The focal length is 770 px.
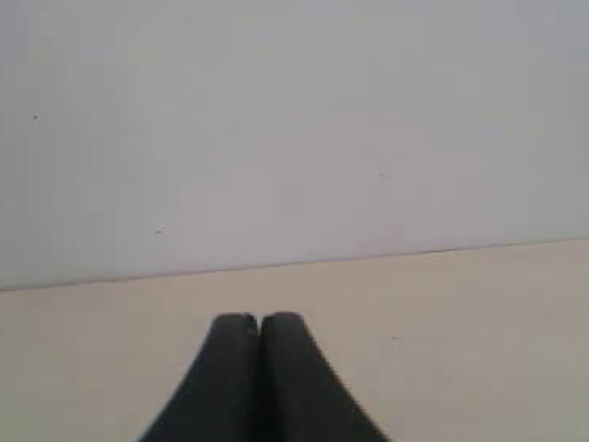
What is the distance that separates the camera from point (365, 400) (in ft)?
1.730

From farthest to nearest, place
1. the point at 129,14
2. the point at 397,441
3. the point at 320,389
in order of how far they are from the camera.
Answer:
the point at 129,14
the point at 397,441
the point at 320,389

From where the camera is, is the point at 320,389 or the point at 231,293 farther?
the point at 231,293

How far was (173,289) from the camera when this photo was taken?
0.694 metres

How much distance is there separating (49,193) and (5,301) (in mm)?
106

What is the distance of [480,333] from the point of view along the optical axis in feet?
1.946

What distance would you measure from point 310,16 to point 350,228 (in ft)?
0.652

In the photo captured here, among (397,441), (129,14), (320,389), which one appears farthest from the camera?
(129,14)

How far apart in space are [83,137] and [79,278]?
0.142m

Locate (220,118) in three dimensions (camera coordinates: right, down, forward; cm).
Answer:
(-6.5, -9.0, 66.7)

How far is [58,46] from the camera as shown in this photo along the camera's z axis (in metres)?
0.636

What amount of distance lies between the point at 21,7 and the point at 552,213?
499 millimetres

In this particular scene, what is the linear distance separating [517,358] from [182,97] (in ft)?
1.105

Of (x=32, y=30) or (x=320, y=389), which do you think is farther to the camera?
(x=32, y=30)

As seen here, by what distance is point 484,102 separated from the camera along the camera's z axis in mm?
670

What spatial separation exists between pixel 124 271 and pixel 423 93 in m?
0.321

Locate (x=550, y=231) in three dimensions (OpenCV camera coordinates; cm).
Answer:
(23.3, 0.8, 72.4)

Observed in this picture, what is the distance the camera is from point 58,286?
71.8 cm

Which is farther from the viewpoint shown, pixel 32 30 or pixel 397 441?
pixel 32 30

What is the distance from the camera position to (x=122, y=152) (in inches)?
26.71

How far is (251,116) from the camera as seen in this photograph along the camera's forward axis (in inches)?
26.28

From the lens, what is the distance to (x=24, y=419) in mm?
536

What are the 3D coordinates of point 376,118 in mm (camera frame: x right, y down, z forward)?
(72, -90, 672)
